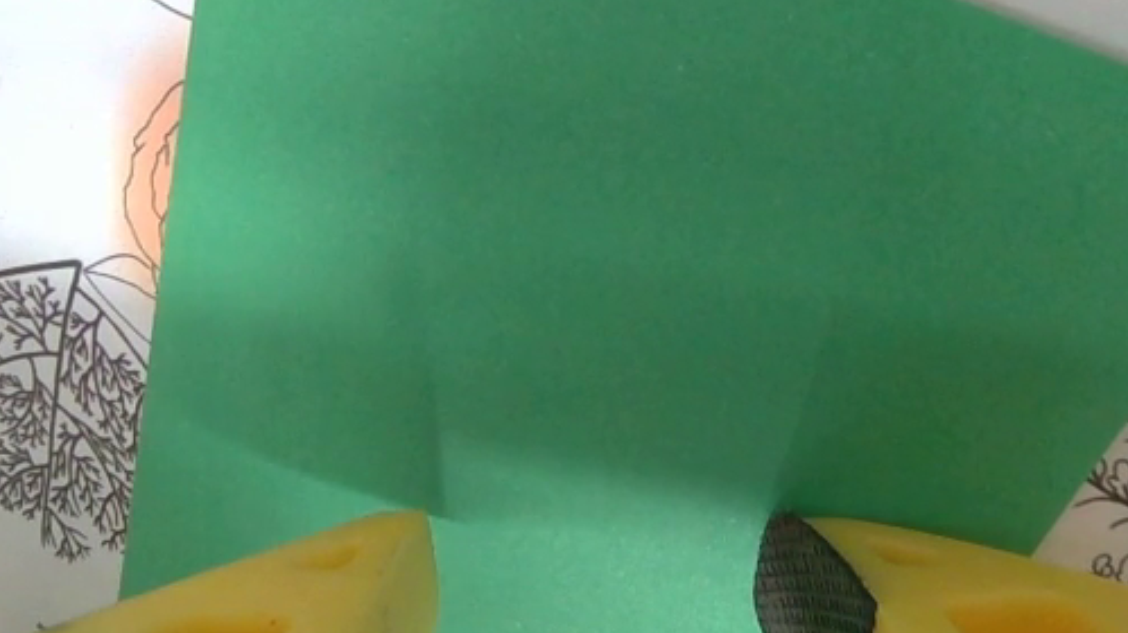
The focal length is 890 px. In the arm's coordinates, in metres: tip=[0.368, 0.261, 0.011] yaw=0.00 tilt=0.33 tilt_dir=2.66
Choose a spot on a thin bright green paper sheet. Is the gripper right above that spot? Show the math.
Thin bright green paper sheet: pixel (615, 222)
Where the gripper would land: (625, 535)
Gap right in the picture ≈ -0.001 m
Gap up in the picture ≈ 0.035 m
Picture right, in the arm's axes = (cos(yaw), sin(yaw)) = (cos(0.00), sin(0.00)) = (1.000, 0.000)
Picture up, in the arm's axes = (-sin(yaw), cos(yaw)) = (0.000, 1.000)
Move = gap right × picture right + gap up × picture up = -0.001 × (1.000, 0.000) + 0.035 × (0.000, 1.000) = (-0.001, 0.035) m
New position = tip + move = (0.368, 0.261) + (-0.001, 0.035) = (0.367, 0.296) m
Length of the move = √((-0.001)² + 0.035²) = 0.035 m
Lined up (within 0.02 m)? 0.035 ≥ 0.02, so no
